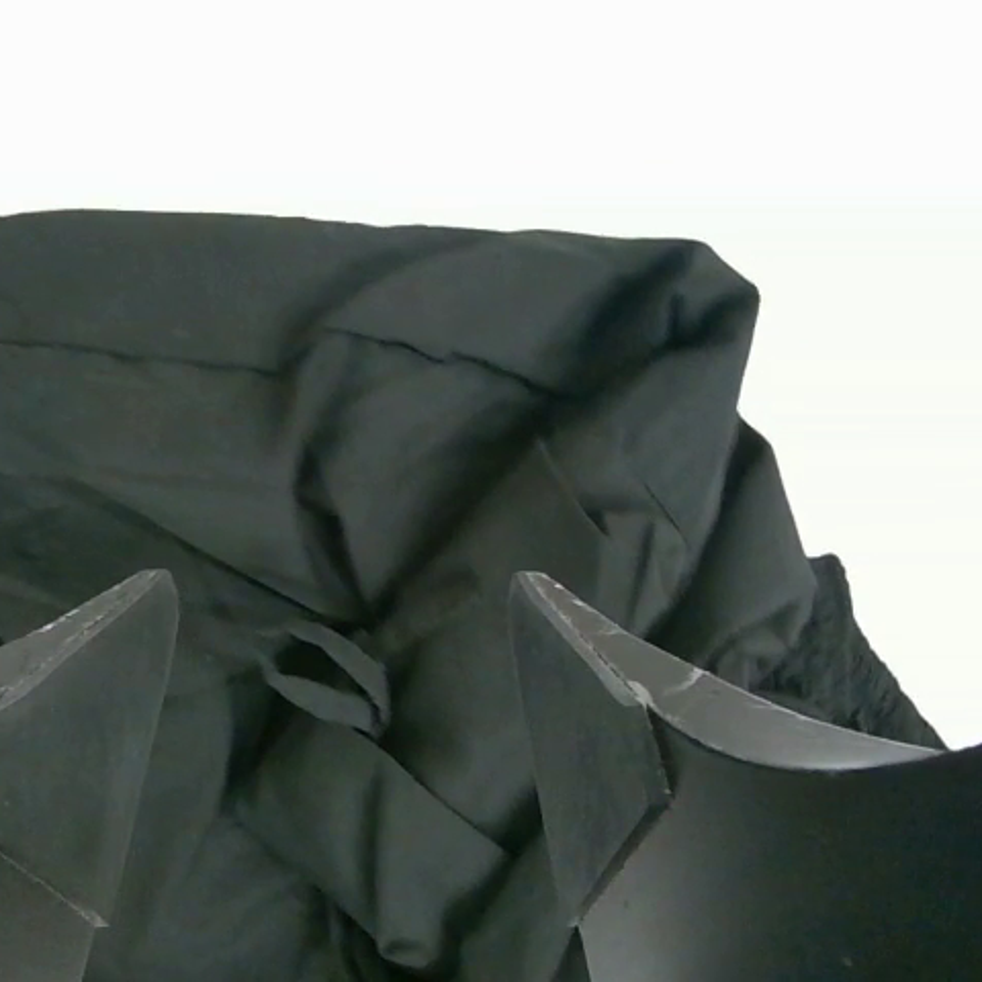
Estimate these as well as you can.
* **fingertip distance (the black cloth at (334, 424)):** 5.5 in
